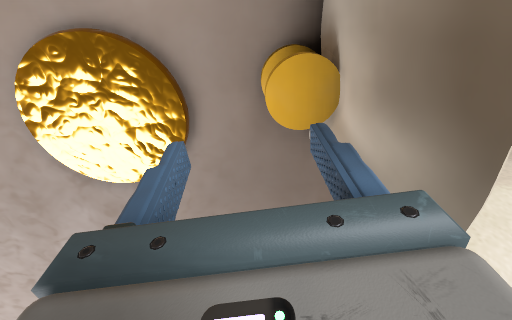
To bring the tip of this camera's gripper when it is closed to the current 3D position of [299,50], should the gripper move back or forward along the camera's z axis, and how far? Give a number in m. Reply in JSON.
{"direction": "forward", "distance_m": 0.091}

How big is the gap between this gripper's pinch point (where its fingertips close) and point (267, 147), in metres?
0.163

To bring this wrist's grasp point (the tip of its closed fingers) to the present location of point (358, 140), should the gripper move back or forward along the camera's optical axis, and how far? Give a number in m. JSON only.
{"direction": "forward", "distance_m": 0.029}

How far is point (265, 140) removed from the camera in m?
0.320

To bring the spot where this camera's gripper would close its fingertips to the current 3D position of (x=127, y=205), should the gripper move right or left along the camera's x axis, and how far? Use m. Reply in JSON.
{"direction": "left", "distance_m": 0.051}

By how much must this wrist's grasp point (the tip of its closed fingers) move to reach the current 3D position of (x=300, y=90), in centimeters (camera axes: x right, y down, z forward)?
(4.5, -5.3, 6.3)

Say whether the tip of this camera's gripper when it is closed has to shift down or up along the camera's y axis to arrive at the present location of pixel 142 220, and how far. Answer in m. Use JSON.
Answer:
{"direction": "down", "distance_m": 0.033}

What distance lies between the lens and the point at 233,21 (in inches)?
9.82

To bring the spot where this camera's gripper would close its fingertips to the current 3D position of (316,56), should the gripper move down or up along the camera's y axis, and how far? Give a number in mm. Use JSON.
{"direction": "up", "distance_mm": 78}

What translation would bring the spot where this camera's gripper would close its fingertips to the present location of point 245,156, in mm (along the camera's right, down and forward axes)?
(-9, 5, 167)

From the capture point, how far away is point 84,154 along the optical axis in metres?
0.301

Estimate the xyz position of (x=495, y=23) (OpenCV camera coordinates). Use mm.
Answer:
(79, -45, 83)

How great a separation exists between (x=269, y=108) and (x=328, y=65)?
0.062 meters

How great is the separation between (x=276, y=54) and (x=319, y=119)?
0.081 metres

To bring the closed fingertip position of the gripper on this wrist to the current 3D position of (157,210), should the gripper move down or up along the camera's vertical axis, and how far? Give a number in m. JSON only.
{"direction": "down", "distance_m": 0.031}

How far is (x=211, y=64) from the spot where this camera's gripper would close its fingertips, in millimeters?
147

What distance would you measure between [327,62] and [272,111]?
0.063 meters

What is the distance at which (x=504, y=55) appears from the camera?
8.0 centimetres

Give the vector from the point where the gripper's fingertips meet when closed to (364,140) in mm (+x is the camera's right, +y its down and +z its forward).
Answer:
(84, -5, 19)

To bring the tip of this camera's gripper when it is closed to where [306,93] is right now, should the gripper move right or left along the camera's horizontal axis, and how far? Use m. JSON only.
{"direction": "right", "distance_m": 0.051}
